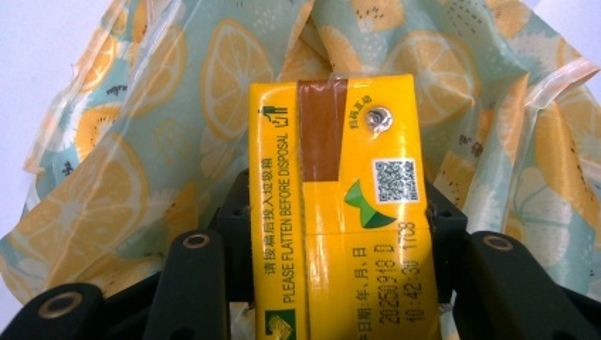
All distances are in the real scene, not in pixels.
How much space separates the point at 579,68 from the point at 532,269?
9.4 cm

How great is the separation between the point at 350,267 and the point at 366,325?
13 mm

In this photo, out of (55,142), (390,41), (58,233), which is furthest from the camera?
(55,142)

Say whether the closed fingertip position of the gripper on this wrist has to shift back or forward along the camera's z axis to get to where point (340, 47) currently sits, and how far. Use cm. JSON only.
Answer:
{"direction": "forward", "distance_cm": 4.1}

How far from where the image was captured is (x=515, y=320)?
0.164ft

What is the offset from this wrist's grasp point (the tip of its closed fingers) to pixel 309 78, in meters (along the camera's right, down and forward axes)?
(-0.004, -0.063, 0.073)

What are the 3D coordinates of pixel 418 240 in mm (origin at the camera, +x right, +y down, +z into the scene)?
(28, 17, 73)

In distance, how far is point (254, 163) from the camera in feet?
0.25

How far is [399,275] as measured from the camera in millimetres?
71

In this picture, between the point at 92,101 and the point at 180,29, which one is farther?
the point at 92,101

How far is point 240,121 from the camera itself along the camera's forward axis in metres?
0.13

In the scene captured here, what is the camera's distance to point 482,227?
0.10 m

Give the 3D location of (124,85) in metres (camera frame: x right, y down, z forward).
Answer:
(-0.103, -0.049, 0.178)

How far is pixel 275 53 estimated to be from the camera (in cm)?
14.5

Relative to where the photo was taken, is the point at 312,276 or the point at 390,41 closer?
the point at 312,276

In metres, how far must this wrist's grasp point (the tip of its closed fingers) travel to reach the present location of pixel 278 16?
0.09

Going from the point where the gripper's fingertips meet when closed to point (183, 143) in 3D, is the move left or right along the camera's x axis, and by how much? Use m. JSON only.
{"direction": "left", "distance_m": 0.051}

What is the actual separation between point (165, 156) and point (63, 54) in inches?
5.85

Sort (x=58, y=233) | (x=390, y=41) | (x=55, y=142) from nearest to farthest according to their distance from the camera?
(x=58, y=233) → (x=390, y=41) → (x=55, y=142)

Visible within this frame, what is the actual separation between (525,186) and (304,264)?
8.8 centimetres

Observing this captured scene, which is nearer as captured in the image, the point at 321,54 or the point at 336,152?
the point at 336,152

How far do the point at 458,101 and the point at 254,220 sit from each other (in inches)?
4.13

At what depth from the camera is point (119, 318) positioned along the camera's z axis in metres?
0.07

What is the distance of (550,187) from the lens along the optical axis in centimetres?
10.3

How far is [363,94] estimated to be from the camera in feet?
0.25

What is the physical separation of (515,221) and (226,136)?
0.11 m

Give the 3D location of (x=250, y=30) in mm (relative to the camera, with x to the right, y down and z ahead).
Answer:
(-22, -60, 131)
